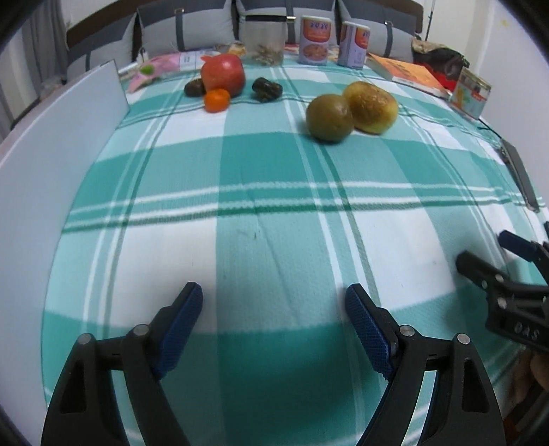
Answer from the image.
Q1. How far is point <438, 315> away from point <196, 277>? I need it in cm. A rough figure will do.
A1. They're about 16 cm apart.

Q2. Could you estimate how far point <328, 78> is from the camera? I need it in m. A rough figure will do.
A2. Approximately 0.32 m.

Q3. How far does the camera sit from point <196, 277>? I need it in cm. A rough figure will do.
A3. Close to 12 cm.

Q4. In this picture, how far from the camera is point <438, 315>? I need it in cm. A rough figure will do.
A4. The camera is 11 cm from point <438, 315>.

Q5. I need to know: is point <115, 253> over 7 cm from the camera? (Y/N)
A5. Y

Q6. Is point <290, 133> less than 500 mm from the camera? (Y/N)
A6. Y

